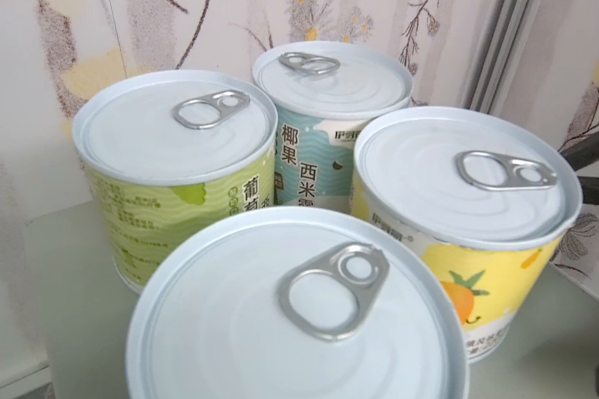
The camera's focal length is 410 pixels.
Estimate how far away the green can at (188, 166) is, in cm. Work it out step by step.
Real span ≈ 6.7 cm
Endpoints: (94, 198), (273, 139)
Span in pixels = √((273 − 94)² + (198 − 139)²) = 188 px
Depth = focal length × real span ÷ span in pixels = 410 × 6.7 ÷ 188 = 14.6 cm
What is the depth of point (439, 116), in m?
0.170
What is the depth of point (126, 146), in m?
0.146
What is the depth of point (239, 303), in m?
0.098
